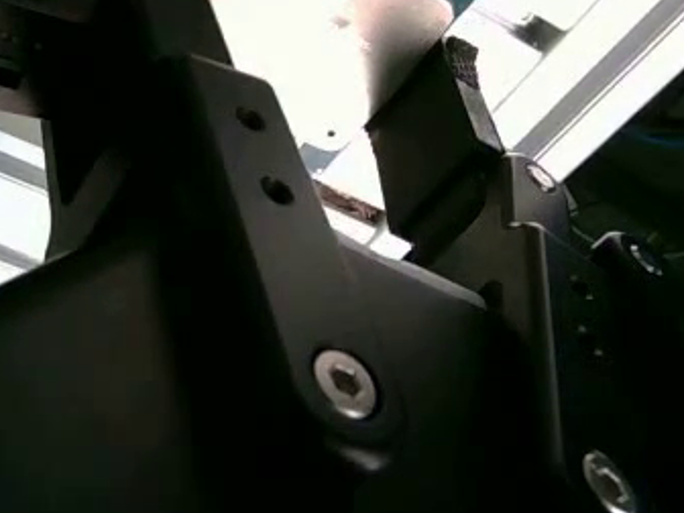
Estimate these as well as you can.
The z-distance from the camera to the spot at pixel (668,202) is 138.5 centimetres.
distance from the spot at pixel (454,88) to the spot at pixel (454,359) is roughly 6.9 centimetres
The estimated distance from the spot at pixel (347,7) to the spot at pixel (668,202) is 134.5 centimetres.
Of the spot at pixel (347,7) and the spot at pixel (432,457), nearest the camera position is the spot at pixel (432,457).
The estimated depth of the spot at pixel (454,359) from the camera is 9.6 centimetres.
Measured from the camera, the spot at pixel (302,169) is 9.1 centimetres away.
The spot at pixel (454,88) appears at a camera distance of 15.0 centimetres.
